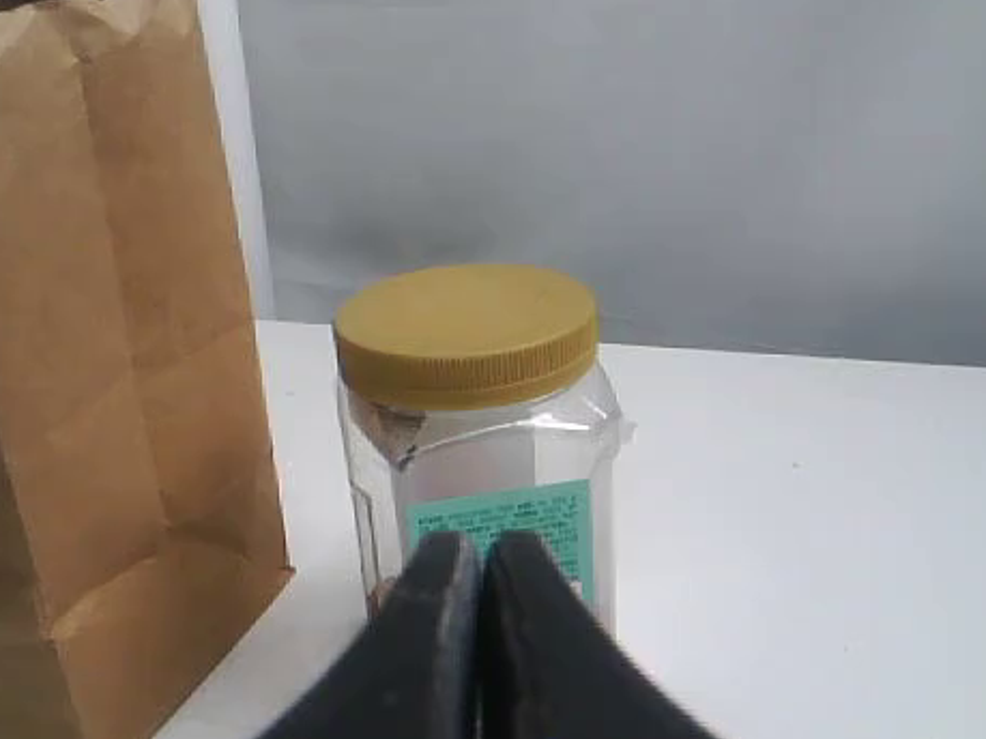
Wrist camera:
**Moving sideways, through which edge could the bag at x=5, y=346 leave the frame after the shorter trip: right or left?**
Left.

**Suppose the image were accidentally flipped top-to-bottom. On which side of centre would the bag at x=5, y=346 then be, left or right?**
Left.

